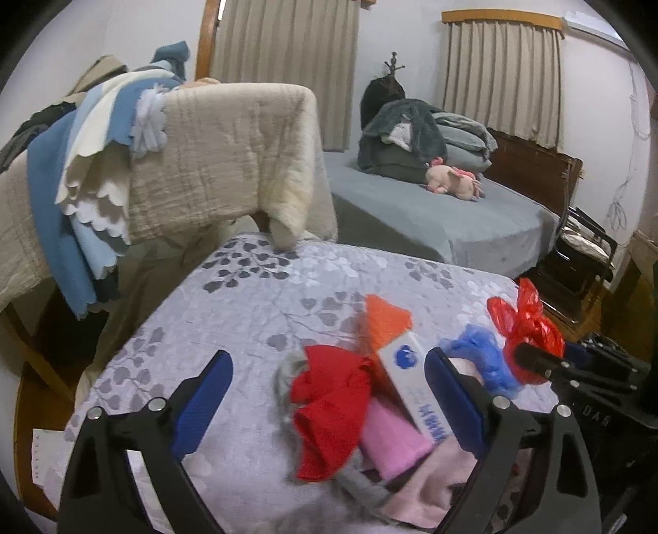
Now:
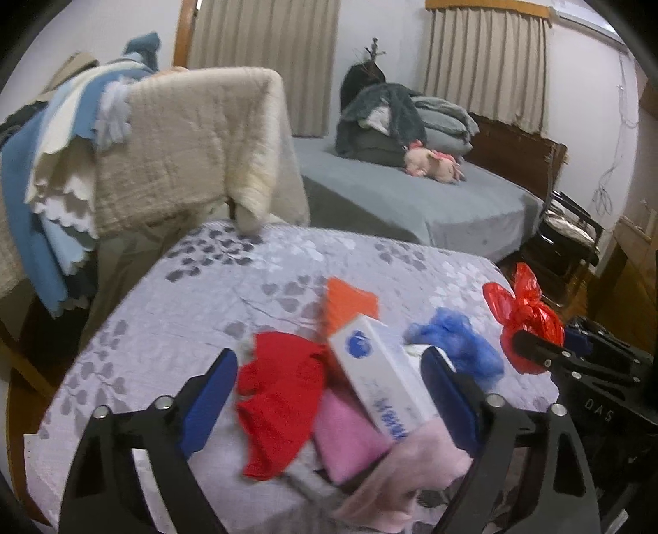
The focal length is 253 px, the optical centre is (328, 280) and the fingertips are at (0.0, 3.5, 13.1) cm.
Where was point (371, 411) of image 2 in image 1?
[416, 416]
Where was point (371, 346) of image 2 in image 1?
[417, 359]
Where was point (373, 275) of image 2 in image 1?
[404, 292]
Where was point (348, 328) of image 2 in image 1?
[395, 342]
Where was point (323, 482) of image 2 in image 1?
[369, 482]
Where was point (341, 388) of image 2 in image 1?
[386, 397]
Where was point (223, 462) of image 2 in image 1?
[271, 465]
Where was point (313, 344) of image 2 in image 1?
[359, 356]
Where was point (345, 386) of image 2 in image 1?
[391, 395]
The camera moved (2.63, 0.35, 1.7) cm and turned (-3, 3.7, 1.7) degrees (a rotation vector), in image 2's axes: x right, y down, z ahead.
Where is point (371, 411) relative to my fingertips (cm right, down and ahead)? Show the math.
Match in image 1: (416, 416)
Lens distortion: too large to triangulate
Depth by eye ≈ 13.9 cm
Right of the camera ≈ 2.7 cm
Down from the camera ≈ 8.1 cm
Offset = (right, down, depth) − fingertips = (2.7, 8.1, 13.9) − (0.0, 3.5, 13.1) = (2.7, 4.6, 0.8) cm
Between the fingers? no
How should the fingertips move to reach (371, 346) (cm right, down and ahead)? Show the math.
Match in image 1: (417, 359)
Lens distortion: too large to triangulate
Depth by eye ≈ 15.3 cm
Right of the camera ≈ 2.7 cm
Down from the camera ≈ 4.2 cm
Offset = (right, down, depth) − fingertips = (2.7, 4.2, 15.3) − (0.0, 3.5, 13.1) = (2.7, 0.7, 2.2) cm
Between the fingers? no
